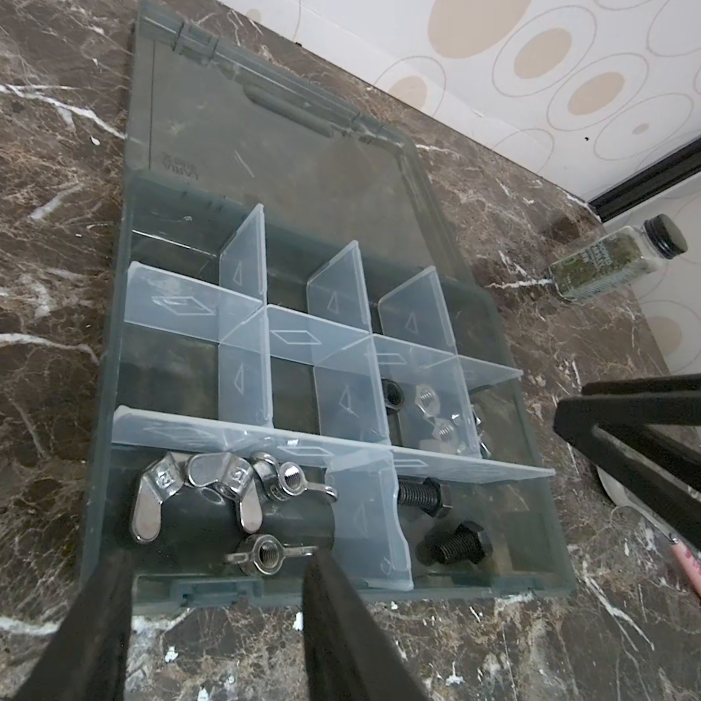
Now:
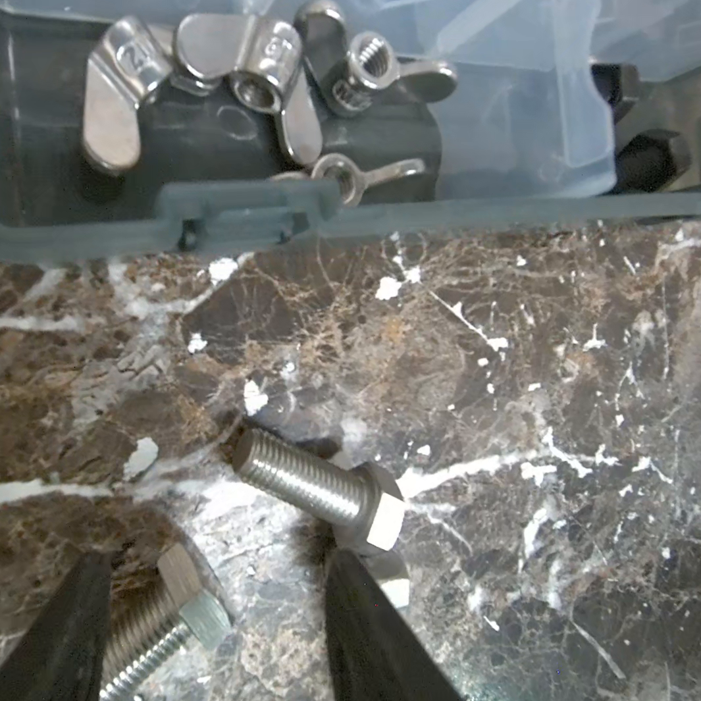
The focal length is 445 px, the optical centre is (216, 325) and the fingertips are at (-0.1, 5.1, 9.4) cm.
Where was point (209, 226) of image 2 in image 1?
[195, 599]
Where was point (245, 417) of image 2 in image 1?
out of view
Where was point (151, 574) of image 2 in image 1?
out of view
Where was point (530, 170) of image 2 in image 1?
[378, 559]
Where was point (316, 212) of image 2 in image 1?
[251, 593]
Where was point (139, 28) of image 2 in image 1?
[171, 464]
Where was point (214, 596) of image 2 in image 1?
out of view
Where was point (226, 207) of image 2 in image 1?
[205, 591]
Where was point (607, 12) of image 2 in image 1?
[419, 462]
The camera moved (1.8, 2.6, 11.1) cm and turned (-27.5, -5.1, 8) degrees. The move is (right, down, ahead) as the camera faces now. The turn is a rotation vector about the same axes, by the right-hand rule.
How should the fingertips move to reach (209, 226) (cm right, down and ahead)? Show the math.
In image 1: (195, 599)
Lens distortion: small, but non-square pixels can throw off triangulation
Depth by eye ≈ 8.9 cm
Right of the camera = (x - centre x) · depth / focal length = (209 - 216) · 8.9 / 445 = -0.1 cm
Down from the camera = (y - centre y) · depth / focal length = (226 - 325) · 8.9 / 445 = -2.0 cm
From the fingertips = (right, down, depth) - fingertips = (-0.1, -2.0, 8.9) - (-0.1, 5.1, 9.4) = (0.0, -7.1, -0.5) cm
Between the fingers? no
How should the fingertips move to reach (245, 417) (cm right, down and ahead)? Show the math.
In image 1: out of view, so can't triangulate
Depth by eye ≈ 14.1 cm
Right of the camera ≈ 0.9 cm
Down from the camera ≈ 2.7 cm
From the fingertips = (right, down, depth) - fingertips = (0.9, 2.7, 14.1) - (-0.1, 5.1, 9.4) = (1.0, -2.4, 4.7) cm
Between the fingers? no
